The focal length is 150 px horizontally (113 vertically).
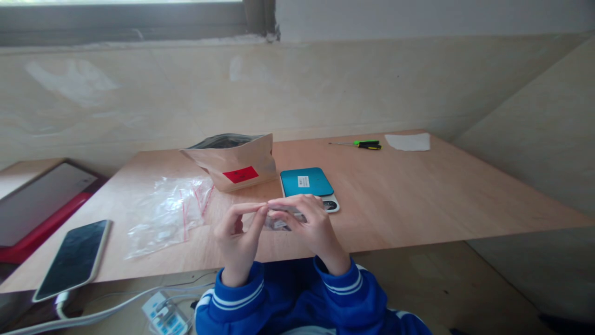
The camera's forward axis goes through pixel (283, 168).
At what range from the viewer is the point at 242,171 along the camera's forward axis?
0.329 m

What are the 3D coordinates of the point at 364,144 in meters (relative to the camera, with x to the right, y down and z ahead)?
(0.309, -0.123, 0.566)

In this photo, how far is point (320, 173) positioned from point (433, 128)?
0.643m

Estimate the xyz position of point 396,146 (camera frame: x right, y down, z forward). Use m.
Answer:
(0.432, -0.113, 0.569)

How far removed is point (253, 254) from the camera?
0.668 ft

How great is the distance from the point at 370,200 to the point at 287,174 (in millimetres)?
241

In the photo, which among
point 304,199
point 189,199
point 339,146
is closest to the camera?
point 304,199

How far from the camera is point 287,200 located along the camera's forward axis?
209 millimetres

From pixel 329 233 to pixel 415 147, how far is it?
0.600 m

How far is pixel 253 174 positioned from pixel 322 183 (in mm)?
187

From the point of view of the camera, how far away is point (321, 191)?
38.7 centimetres

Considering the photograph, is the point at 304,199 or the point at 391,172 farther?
the point at 391,172

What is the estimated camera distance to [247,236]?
194 mm

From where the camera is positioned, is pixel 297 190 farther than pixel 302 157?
No

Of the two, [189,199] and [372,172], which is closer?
[189,199]

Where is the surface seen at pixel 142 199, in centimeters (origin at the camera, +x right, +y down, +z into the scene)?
(-35.9, 10.5, 37.8)

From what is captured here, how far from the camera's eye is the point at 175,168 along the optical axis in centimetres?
53.0

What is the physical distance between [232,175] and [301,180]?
0.186 m

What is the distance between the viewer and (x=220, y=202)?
402 millimetres

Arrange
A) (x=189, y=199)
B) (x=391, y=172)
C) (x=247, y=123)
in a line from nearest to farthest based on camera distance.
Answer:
(x=189, y=199) < (x=391, y=172) < (x=247, y=123)

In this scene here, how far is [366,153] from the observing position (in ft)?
1.794

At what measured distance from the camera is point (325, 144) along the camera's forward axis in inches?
23.54

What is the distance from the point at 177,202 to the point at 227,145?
239mm
